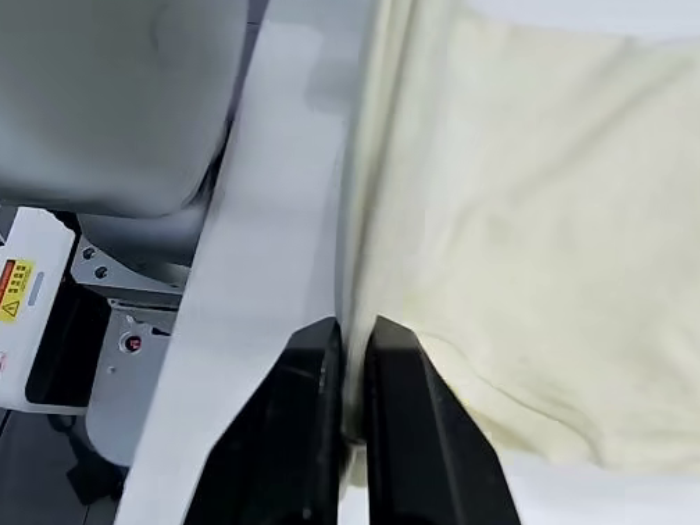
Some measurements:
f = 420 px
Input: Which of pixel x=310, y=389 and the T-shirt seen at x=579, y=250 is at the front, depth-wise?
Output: pixel x=310, y=389
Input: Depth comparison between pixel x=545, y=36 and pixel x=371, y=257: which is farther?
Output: pixel x=545, y=36
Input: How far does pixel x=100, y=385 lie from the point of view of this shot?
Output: approx. 71.3 centimeters
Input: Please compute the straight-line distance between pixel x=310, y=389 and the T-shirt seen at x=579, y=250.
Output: approx. 17.6 centimeters
